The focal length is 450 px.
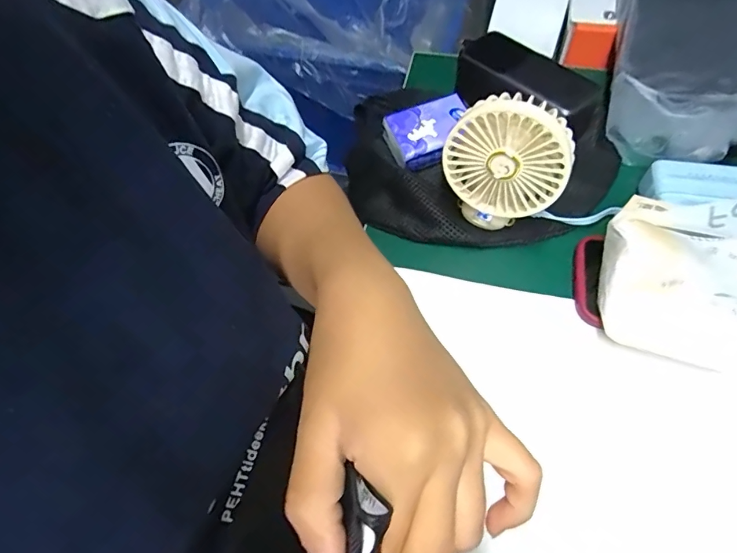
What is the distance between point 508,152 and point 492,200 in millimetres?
47

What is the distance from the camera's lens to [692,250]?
282mm

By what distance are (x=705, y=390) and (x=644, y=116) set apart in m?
0.243

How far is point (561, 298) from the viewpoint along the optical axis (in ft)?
1.157

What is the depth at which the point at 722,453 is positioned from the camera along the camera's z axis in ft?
1.058

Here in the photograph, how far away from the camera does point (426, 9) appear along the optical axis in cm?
98.3

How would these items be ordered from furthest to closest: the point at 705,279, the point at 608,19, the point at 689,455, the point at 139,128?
the point at 608,19, the point at 689,455, the point at 705,279, the point at 139,128

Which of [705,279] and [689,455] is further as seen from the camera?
[689,455]

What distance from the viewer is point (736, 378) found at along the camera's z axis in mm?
307

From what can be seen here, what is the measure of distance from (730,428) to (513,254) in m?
0.194

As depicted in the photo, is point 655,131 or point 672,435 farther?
point 655,131

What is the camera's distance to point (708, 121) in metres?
0.392

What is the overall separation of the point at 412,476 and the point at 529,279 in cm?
26.0

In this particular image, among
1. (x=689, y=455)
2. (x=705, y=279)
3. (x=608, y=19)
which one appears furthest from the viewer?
(x=608, y=19)

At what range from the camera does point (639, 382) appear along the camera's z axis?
334mm

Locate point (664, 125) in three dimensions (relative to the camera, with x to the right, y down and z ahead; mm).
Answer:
(264, -134, 398)

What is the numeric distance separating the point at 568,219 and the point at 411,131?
15.7cm

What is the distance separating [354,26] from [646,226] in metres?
1.002

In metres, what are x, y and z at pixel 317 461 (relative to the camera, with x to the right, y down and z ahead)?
(-0.017, 0.062, 0.150)

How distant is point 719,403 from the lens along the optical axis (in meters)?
0.317

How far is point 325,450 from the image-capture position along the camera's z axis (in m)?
0.151

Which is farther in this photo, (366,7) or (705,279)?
(366,7)

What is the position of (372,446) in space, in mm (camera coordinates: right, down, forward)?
(1, 55, 144)
